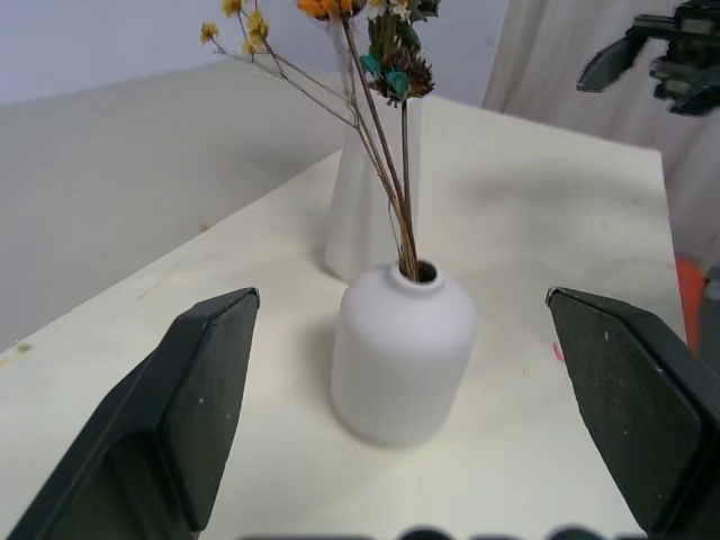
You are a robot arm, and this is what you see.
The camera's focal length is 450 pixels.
Does the spot at column 645, row 248 sit beyond the 1 m mark from the camera? Return a boolean. -> false
Camera-to-spot at column 186, row 257 range in m? -> 0.345 m
Quick one: depth of the spot at column 466, row 317 in m? -> 0.216 m
What is the distance between the camera and the spot at column 354, row 379 in m? -> 0.221 m
